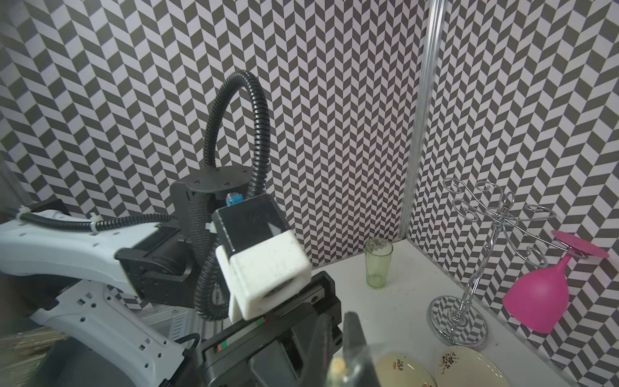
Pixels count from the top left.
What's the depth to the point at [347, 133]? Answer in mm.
641 mm

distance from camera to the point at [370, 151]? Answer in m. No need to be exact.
0.70 m

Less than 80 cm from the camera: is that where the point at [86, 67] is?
yes

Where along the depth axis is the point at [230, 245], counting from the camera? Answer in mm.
91 mm

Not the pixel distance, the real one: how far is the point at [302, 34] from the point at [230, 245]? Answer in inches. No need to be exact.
22 in

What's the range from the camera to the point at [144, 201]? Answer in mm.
518 mm

